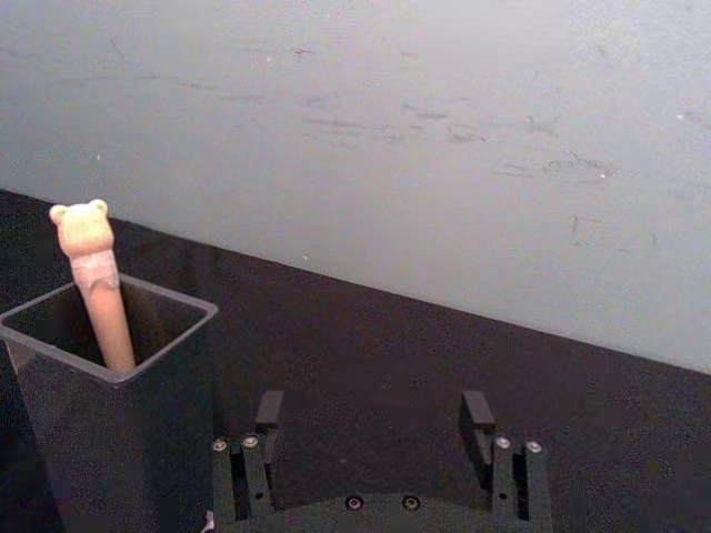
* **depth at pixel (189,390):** 0.168 m
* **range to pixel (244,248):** 0.514 m
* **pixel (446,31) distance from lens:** 0.355 m
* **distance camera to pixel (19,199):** 0.585 m
